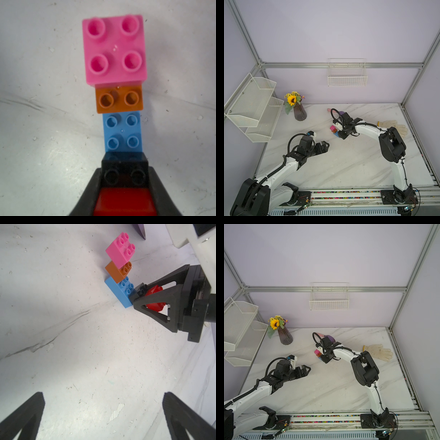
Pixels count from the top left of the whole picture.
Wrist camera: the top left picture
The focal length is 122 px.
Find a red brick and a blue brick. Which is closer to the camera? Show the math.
Red brick: at (124, 202), depth ~ 6.6 cm
Blue brick: at (122, 132), depth ~ 9.7 cm
Compare the depths: 6.6 < 9.7
Closer: red brick
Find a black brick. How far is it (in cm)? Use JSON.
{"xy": [124, 164], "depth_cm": 8.0}
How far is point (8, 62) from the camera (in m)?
0.117
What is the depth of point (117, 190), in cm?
7.6
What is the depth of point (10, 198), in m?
0.119
